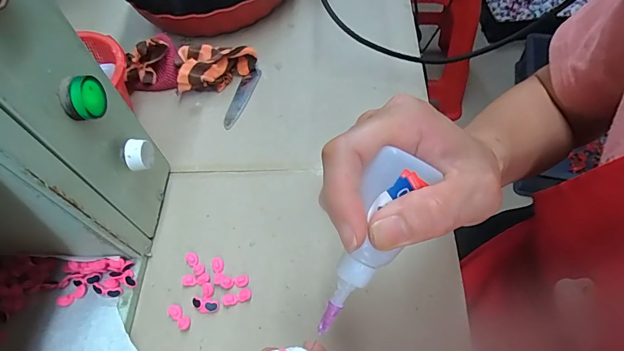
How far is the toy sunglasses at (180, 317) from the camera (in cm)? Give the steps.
Edge pixels: (170, 305), (188, 329)
Physical span ≈ 2.5 cm
Apparent span = √((188 − 170)² + (329 − 305)²) = 30 px
Focal length ≈ 370 px
Depth = focal length × physical span ÷ apparent span = 370 × 2.5 ÷ 30 = 30.8 cm
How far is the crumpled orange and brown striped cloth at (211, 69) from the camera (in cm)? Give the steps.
Edge pixels: (177, 69), (256, 67)
Physical span ≈ 9.4 cm
Apparent span = √((256 − 177)² + (69 − 67)²) = 79 px
Depth = focal length × physical span ÷ apparent span = 370 × 9.4 ÷ 79 = 44.0 cm
